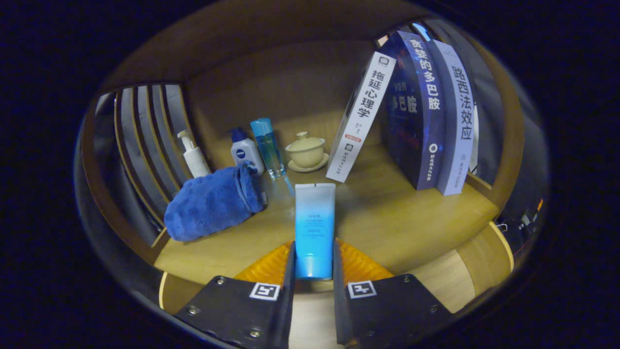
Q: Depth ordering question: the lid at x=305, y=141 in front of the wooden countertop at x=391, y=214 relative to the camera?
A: no
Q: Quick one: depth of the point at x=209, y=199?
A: around 7.5 in
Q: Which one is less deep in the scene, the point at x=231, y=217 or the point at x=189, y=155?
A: the point at x=231, y=217
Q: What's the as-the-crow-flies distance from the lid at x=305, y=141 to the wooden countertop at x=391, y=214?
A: around 8.6 in
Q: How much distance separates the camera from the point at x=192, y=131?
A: around 13.7 in
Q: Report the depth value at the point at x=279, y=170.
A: around 13.7 in
